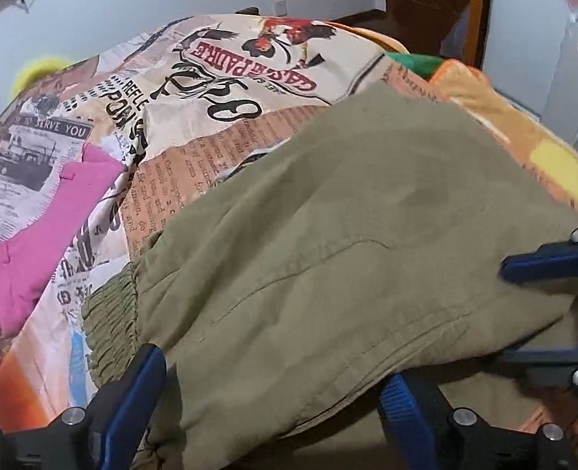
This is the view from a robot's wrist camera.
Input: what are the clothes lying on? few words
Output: a patterned bed cover or sheet
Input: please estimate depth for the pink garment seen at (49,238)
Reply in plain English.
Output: The pink garment seen at (49,238) sits 33 centimeters from the camera.
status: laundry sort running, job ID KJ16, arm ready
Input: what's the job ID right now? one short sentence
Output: The job ID is KJ16.
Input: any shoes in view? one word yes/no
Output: No
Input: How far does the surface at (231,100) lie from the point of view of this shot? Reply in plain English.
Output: The camera depth at the surface at (231,100) is 38 centimeters.
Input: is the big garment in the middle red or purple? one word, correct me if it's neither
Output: Olive
